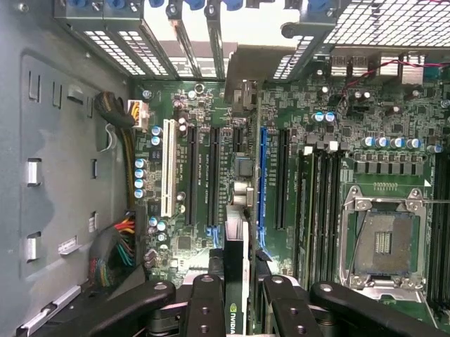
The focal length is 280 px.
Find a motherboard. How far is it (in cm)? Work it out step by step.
Position in the image: (332, 166)
Edge pixels: (136, 197), (432, 200)
Size in the image = √((432 − 136)² + (200 − 197)²) = 296 px
Physical size ≈ 26.1 cm
Distance from the camera = focal length × physical size / size in the image = 280 × 26.1 / 296 = 24.7 cm
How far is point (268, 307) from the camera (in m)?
0.09
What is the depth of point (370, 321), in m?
0.08
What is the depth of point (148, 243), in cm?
25.7
